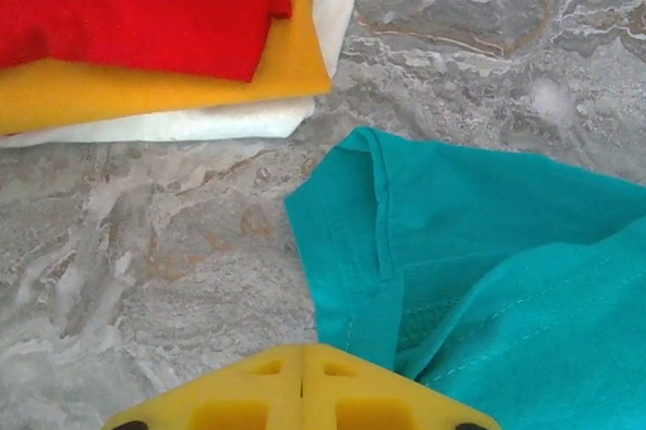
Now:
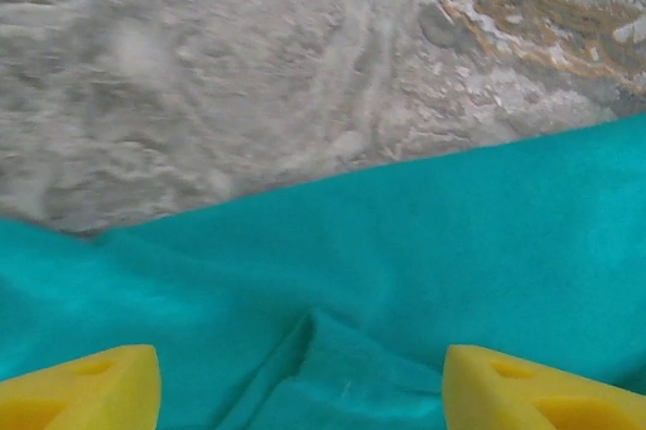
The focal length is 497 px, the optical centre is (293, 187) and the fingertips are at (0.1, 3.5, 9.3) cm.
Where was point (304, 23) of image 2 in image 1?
out of view
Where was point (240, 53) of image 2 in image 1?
[621, 118]
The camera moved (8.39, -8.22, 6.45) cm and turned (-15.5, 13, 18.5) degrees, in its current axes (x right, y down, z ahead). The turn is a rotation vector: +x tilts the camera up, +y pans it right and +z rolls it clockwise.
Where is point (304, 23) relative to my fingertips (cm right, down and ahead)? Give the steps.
Same point in image 1: out of view, so can't triangulate
Depth ≈ 15.3 cm
Right of the camera = (x − centre x) × depth / focal length = (304 − 293) × 15.3 / 497 = 0.3 cm
Down from the camera = (y − centre y) × depth / focal length = (23 − 187) × 15.3 / 497 = -5.0 cm
Offset = (right, down, depth) − fingertips = (0.3, -5.0, 15.3) − (0.1, 3.5, 9.3) = (0.2, -8.5, 6.0) cm
Between the fingers? no
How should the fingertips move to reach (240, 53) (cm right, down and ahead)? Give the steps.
Same point in image 1: (621, 118)
Lens distortion: small
Without the rotation = (621, 118) rotated by (15.5, -13, -18.5) degrees = (445, -95)
Shift in x = 445 − 240 = 205 px
Pixels from centre = 445 − 293 = 152 px
Depth = (focal length × move right − pixels from centre × move ahead) / shift = (497 × 8.39 − 152 × 6.45) / 205 = (4169.83 − 980.4) / 205 = 3189.43 / 205 = 15.6 cm
Right of the camera = (x − centre x) × depth / focal length = (240 − 293) × 15.6 / 497 = -1.7 cm
Down from the camera = (y − centre y) × depth / focal length = (53 − 187) × 15.6 / 497 = -4.2 cm
Offset = (right, down, depth) − fingertips = (-1.7, -4.2, 15.6) − (0.1, 3.5, 9.3) = (-1.8, -7.7, 6.3) cm
Between the fingers? no
